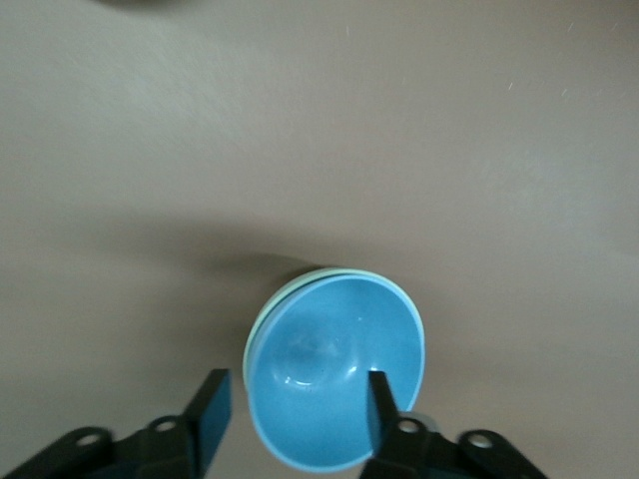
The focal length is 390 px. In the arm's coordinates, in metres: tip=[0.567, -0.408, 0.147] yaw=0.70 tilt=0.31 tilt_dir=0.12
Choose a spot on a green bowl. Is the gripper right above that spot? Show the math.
Green bowl: pixel (249, 344)
Where the gripper would land: (260, 278)
Gap right in the image ≈ -0.014 m
Gap up in the image ≈ -0.038 m
Image right, in the arm's axes = (cos(yaw), sin(yaw)) = (cos(0.70), sin(0.70)) = (0.765, 0.644)
Image up, in the arm's axes = (-sin(yaw), cos(yaw)) = (-0.644, 0.765)
Move = gap right × image right + gap up × image up = -0.014 × (0.765, 0.644) + (-0.038) × (-0.644, 0.765) = (0.014, -0.038) m
Goal = tip + move = (0.567, -0.408) + (0.014, -0.038) = (0.581, -0.446) m
Distance to move = √(0.014² + (-0.038)²) = 0.040 m
Lined up (within 0.02 m)? 0.040 ≥ 0.02, so no
